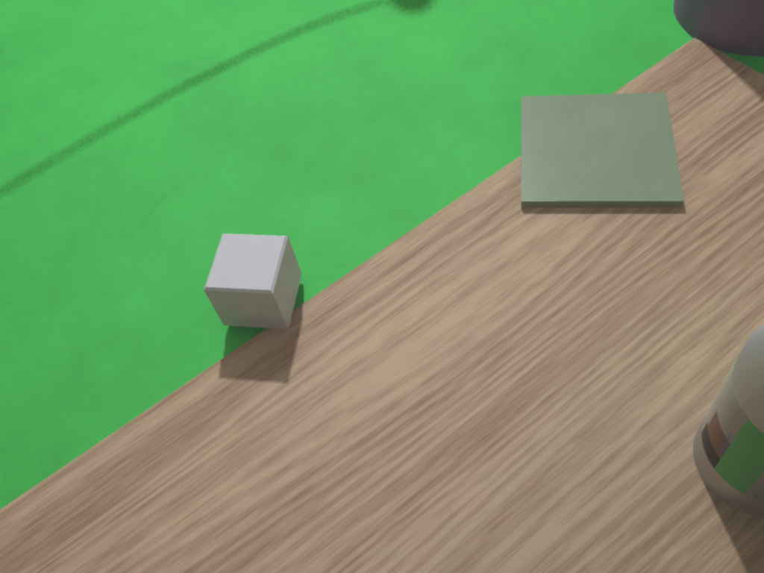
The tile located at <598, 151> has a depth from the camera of 0.372 meters.
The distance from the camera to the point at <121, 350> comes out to 0.348 meters.
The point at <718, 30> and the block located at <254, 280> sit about 0.293 meters from each other.
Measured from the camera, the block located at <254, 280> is 0.319 meters away.
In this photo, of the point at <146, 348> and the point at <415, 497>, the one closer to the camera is the point at <415, 497>.
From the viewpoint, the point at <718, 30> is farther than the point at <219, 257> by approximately 0.078 meters.
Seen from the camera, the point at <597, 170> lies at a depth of 0.365 meters.
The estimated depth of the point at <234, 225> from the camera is 0.385 meters.
